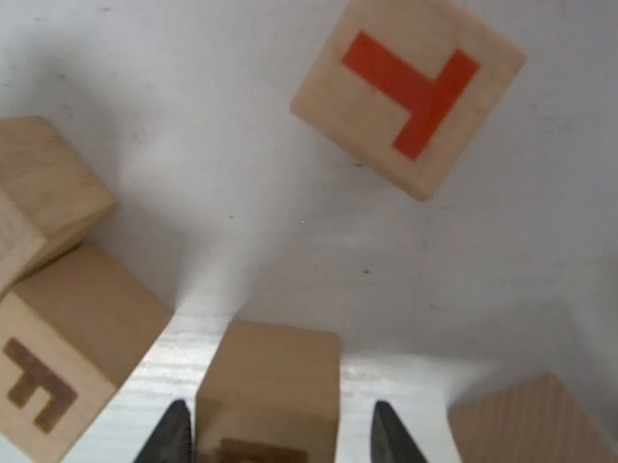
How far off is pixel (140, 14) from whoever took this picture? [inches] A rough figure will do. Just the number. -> 4
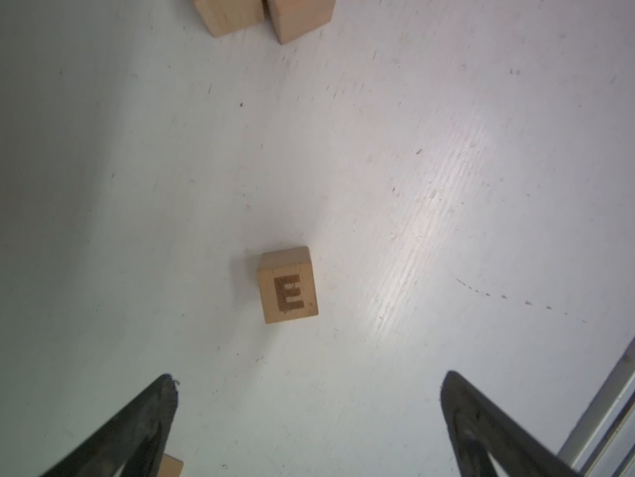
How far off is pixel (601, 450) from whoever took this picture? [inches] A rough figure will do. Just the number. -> 9
